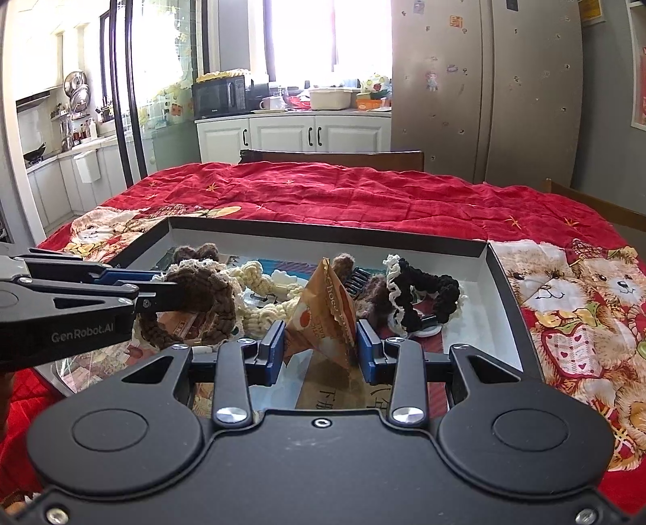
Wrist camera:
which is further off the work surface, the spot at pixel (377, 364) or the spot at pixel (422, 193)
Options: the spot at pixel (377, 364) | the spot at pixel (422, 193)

the spot at pixel (377, 364)

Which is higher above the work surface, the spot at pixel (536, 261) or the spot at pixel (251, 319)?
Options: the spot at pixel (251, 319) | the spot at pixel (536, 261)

the spot at pixel (251, 319)

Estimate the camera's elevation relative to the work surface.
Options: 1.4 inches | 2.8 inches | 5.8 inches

5.8 inches

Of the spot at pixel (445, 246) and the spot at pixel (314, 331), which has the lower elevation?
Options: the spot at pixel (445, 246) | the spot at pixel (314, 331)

the spot at pixel (445, 246)

